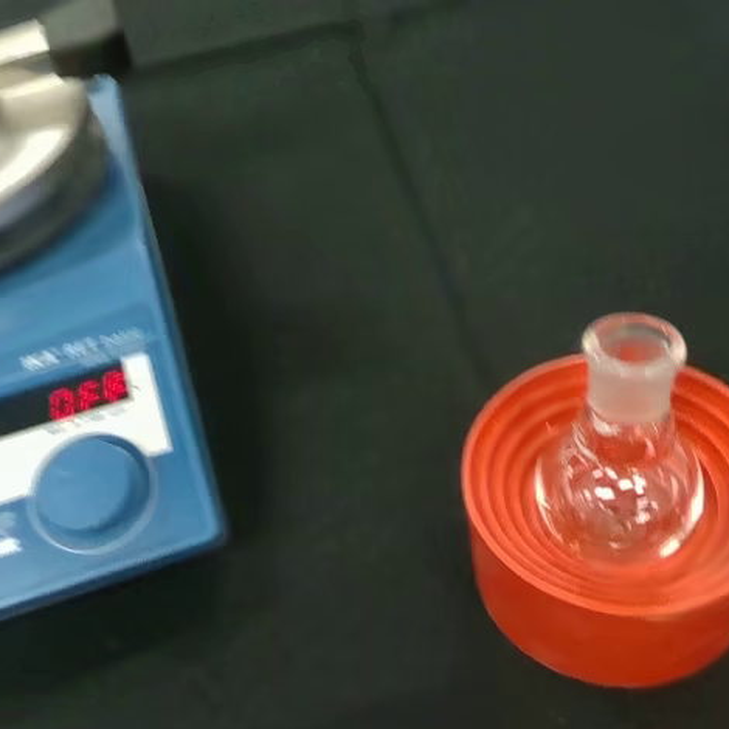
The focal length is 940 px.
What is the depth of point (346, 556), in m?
0.333
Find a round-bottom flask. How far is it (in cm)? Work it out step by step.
Pixel: (621, 450)
Opposite edges: (619, 315), (619, 565)
Apparent size = 565 − 315 = 250 px
True size ≈ 7.5 cm
Distance = focal length × true size / apparent size = 940 × 7.5 / 250 = 28.2 cm
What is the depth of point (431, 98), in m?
0.509
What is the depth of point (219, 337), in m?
0.411
